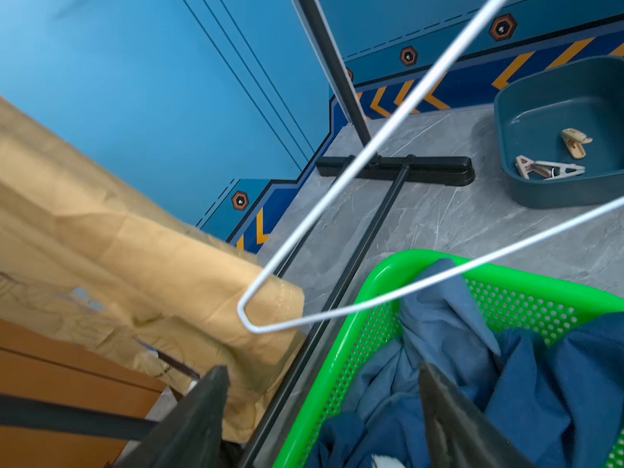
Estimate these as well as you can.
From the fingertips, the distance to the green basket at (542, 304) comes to 0.259 metres.
